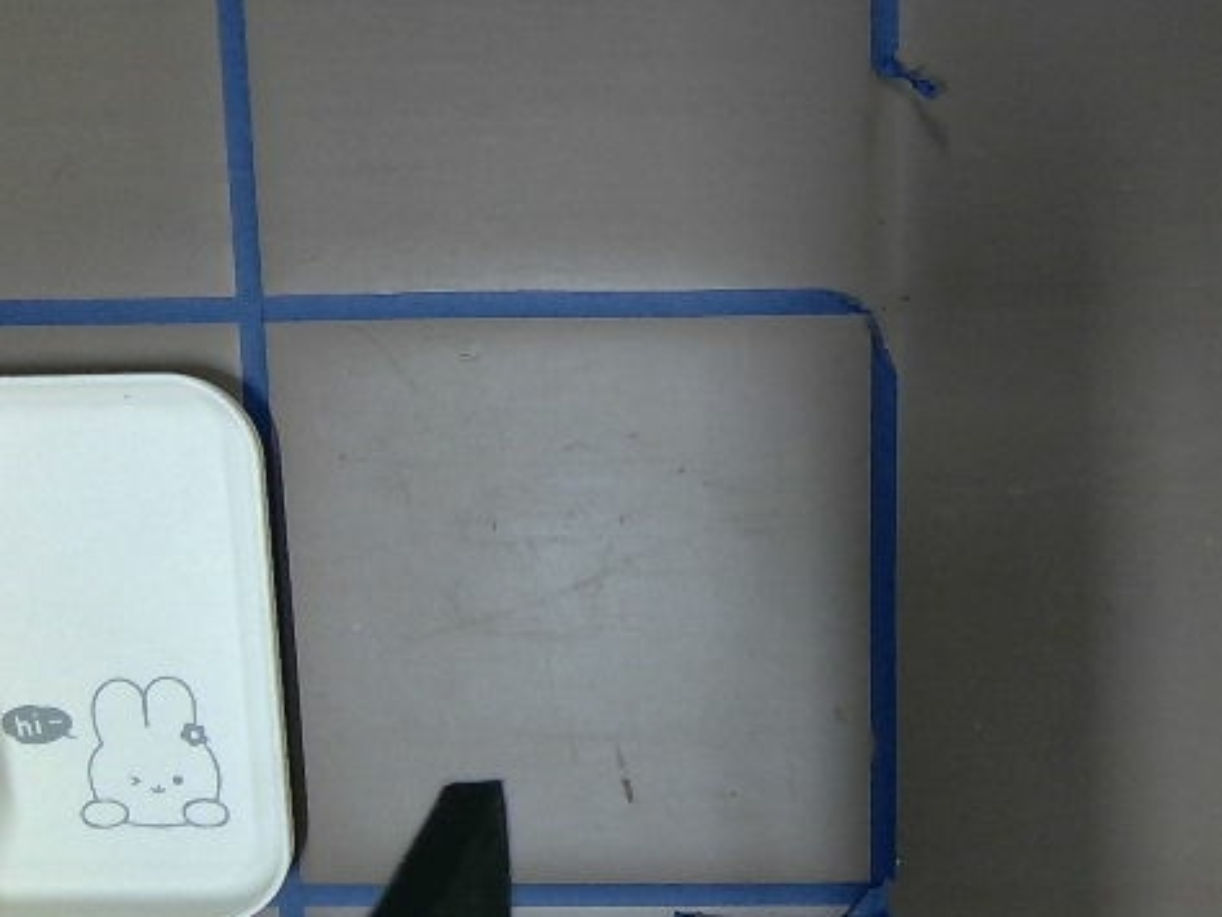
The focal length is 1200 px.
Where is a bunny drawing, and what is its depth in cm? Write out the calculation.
Location: (156, 776)
Edge pixels: (151, 682), (155, 824)
Size in pixels = √((155 − 151)² + (824 − 682)²) = 142 px
Physical size ≈ 6.0 cm
Depth = focal length × physical size ÷ size in pixels = 1200 × 6.0 ÷ 142 = 50.7 cm
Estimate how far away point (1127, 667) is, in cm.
47.0
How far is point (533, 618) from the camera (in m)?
0.470
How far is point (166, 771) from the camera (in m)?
0.478
